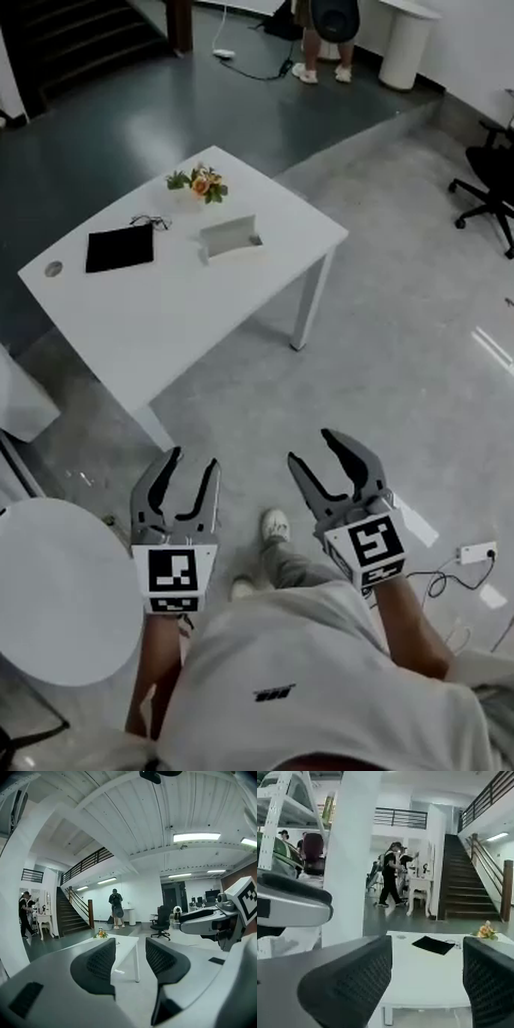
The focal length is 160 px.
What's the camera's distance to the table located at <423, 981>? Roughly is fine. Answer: 0.6 m
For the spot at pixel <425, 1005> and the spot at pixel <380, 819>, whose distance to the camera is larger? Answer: The spot at pixel <380, 819>
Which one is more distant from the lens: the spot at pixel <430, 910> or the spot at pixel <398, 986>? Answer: The spot at pixel <430, 910>
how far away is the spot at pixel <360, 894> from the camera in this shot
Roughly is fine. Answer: 1.2 m
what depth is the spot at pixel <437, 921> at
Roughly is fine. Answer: 2.9 m
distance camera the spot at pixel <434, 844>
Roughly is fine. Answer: 3.0 m
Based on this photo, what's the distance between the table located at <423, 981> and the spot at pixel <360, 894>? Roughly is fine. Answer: 0.8 m
